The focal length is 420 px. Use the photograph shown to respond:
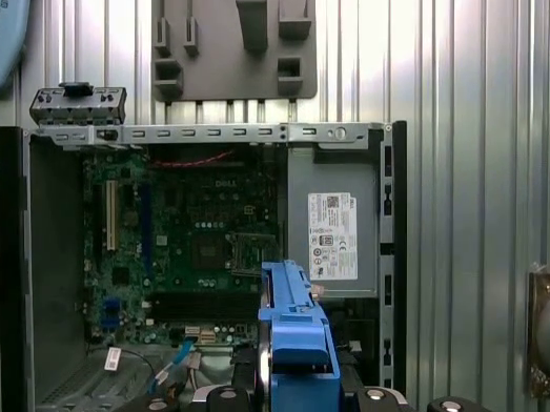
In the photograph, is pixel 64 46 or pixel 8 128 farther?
pixel 64 46

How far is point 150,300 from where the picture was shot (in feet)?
1.678

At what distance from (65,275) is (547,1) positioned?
676 mm

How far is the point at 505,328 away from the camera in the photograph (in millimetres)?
534

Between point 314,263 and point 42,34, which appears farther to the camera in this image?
point 42,34

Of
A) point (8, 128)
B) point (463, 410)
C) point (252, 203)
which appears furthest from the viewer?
point (252, 203)

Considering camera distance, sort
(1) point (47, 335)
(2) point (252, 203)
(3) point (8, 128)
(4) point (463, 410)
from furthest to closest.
(2) point (252, 203) > (1) point (47, 335) > (3) point (8, 128) > (4) point (463, 410)

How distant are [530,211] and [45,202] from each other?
56.5cm

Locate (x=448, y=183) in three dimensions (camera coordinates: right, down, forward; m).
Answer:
(0.219, -0.029, 0.531)

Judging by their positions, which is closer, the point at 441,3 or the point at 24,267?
the point at 24,267

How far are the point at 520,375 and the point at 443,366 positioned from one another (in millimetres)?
98

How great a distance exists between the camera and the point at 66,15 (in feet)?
1.726

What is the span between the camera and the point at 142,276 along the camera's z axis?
513 mm

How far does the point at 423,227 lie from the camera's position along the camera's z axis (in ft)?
1.745

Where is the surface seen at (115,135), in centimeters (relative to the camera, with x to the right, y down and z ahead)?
(-13.9, -6.2, 35.6)

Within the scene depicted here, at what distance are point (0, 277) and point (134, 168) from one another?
0.201 metres

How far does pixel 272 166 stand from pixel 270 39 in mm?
162

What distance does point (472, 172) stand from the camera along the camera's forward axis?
0.531 metres

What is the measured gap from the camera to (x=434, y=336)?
53.4 centimetres

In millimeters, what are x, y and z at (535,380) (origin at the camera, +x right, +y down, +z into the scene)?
(328, 220, 529)

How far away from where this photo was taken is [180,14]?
20.33 inches

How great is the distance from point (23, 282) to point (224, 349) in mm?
255

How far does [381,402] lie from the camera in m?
0.110
